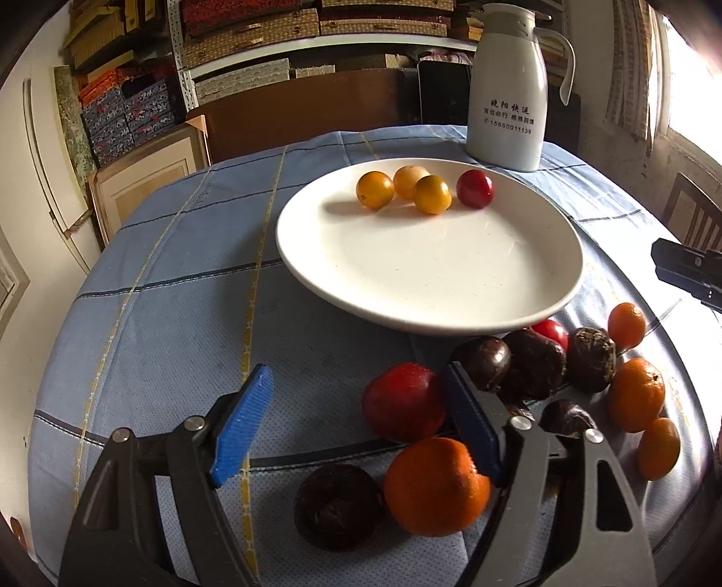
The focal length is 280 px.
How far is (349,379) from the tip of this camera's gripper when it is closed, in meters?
0.027

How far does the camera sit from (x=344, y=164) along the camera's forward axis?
392mm

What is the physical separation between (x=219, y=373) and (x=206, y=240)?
0.178 m

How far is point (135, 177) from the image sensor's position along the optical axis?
80.0 centimetres

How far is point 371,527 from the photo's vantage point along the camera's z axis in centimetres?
8.3

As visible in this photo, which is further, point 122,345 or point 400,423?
point 122,345

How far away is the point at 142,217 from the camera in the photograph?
355 millimetres

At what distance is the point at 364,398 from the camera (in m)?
0.118

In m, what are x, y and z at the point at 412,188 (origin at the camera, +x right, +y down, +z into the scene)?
(0.056, -0.111, 0.264)

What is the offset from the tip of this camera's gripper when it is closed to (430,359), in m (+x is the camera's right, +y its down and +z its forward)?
(0.044, 0.002, 0.028)

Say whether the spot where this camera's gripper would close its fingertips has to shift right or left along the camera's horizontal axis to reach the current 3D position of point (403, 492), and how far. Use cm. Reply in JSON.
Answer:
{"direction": "right", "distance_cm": 1.7}

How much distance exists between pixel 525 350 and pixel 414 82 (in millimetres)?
1196

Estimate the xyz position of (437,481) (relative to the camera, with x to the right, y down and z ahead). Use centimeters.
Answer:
(2.9, 6.6, 8.0)

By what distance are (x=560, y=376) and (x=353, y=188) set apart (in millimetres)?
259

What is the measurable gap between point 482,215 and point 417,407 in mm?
218

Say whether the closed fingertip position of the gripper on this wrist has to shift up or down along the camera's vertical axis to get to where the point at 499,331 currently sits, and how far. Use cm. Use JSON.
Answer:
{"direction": "up", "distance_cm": 1.8}

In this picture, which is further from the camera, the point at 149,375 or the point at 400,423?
the point at 149,375

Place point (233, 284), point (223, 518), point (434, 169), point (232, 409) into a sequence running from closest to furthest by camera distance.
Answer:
point (223, 518)
point (232, 409)
point (233, 284)
point (434, 169)

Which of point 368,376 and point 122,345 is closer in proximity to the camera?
point 368,376

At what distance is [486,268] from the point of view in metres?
0.198

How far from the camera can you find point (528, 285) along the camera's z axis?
0.587 feet

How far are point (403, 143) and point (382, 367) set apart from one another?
443mm

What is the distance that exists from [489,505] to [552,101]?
1526mm

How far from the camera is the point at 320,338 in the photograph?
6.92 inches

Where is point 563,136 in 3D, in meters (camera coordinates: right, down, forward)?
(1.046, -0.817, 0.931)

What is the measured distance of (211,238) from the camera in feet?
0.905

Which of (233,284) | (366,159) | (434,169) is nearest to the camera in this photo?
(233,284)
